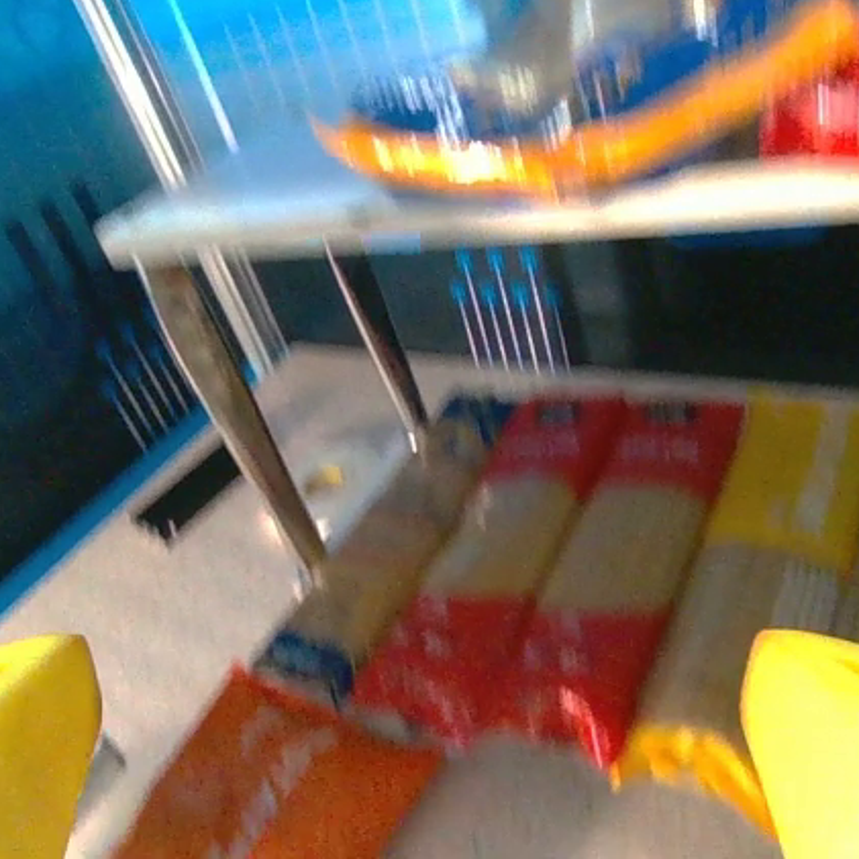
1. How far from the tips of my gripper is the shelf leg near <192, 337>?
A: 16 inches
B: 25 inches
A
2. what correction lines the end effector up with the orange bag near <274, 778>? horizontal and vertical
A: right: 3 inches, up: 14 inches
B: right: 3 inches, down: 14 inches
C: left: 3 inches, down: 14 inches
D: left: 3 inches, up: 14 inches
C
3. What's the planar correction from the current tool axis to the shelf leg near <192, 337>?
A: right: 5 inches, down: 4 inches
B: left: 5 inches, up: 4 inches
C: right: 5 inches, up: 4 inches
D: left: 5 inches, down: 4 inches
D
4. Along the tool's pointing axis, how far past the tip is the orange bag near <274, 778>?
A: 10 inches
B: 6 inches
A
